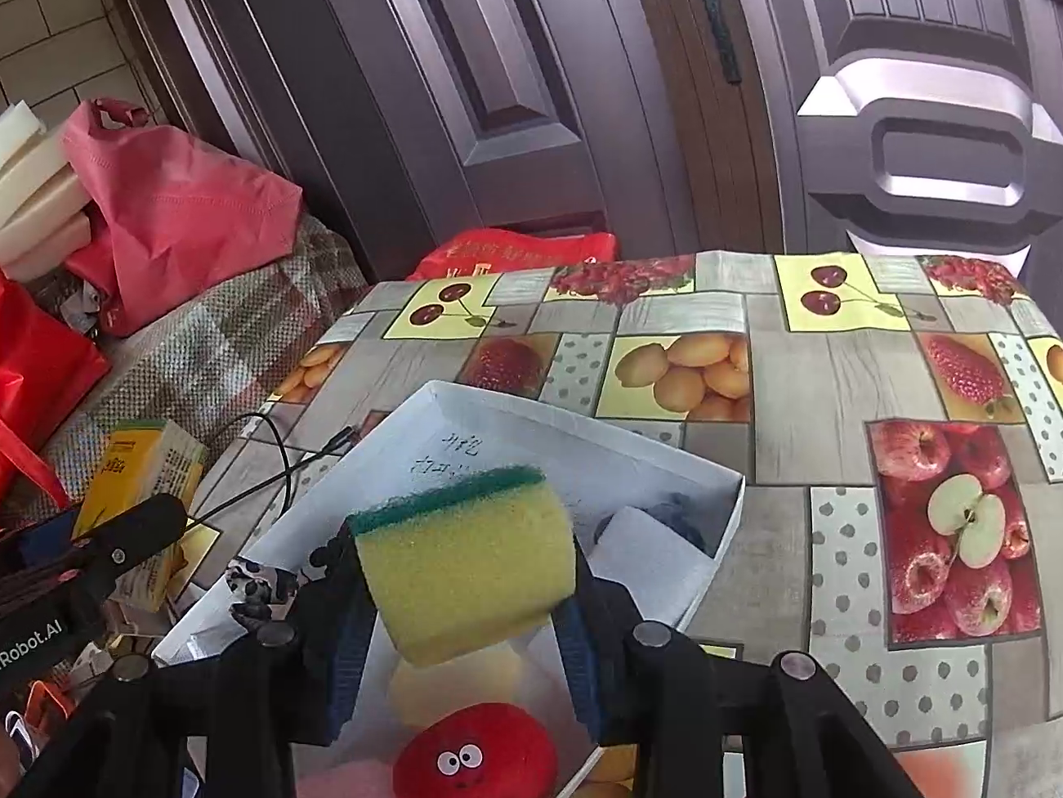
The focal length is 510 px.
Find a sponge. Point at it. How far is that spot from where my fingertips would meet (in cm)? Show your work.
Where the fingertips would meet: pixel (466, 546), depth ≈ 12.9 cm
Sponge: pixel (465, 562), depth ≈ 8.8 cm
Ahead = object depth − fingertip depth = 8.8 − 12.9 = -4.1 cm
Right of the fingertips ≈ -0.1 cm
Down from the fingertips ≈ -0.9 cm
Distance = √(ahead² + right² + down²) = √((-4.1)² + (-0.1)² + (-0.9)²) = 4.2 cm
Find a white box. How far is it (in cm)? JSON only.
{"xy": [632, 444], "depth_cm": 28.5}
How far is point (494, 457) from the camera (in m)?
0.359
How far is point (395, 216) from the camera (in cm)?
83.0
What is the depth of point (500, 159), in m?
0.750
